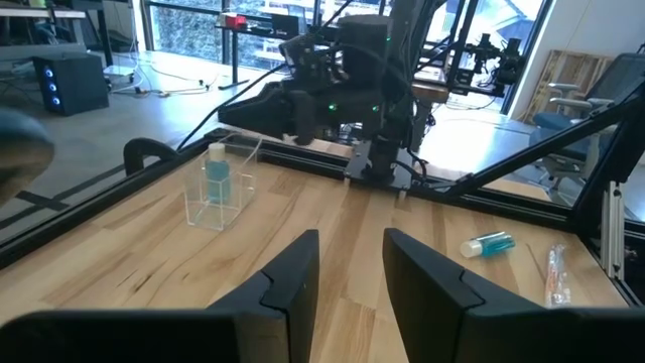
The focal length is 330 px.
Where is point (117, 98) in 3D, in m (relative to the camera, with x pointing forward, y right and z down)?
(3.665, -2.346, -0.978)

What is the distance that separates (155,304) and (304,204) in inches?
10.67

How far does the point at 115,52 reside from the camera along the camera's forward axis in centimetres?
408.3

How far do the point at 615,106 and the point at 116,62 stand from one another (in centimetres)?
491.2

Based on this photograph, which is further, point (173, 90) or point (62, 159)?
point (173, 90)

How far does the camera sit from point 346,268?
422mm

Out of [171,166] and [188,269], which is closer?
[188,269]

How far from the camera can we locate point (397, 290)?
0.090 m

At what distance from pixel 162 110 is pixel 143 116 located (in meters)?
0.264

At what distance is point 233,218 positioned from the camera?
48.9 cm

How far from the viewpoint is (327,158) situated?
2.231 feet

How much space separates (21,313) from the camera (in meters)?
0.312

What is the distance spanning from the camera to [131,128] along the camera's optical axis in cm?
296.2

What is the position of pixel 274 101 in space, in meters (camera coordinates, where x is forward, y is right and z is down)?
(0.363, -0.056, -0.093)

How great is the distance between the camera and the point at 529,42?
3.393m

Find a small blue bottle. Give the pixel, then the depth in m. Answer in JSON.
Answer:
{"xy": [216, 165], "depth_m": 0.475}

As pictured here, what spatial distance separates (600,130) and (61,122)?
369.0 centimetres

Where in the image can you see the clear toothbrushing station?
[219,189]

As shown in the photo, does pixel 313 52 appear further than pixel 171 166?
No
